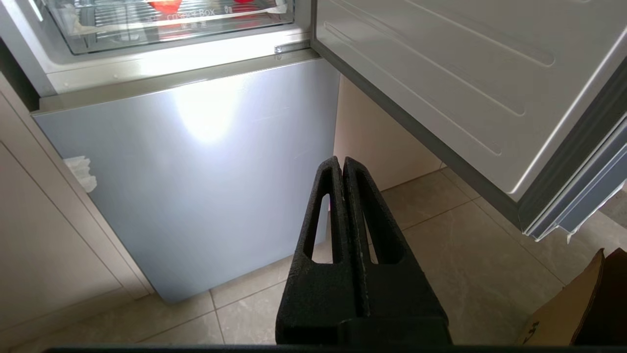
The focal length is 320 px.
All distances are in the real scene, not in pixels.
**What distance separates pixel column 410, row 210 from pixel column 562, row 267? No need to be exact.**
628 mm

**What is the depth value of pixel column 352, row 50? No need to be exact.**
603 mm

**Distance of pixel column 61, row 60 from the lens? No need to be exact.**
578 mm

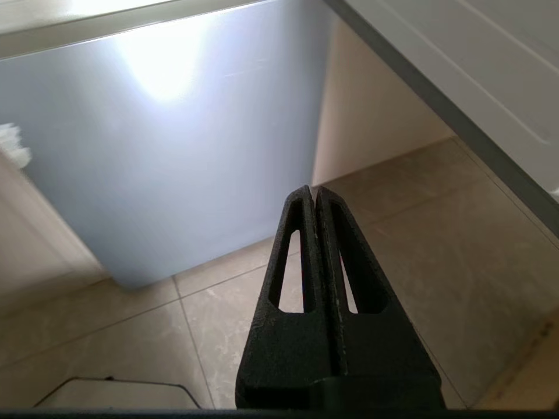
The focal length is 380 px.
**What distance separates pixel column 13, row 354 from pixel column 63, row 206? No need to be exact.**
610 mm

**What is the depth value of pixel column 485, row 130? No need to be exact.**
396 mm

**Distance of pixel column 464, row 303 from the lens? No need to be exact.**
1158 mm

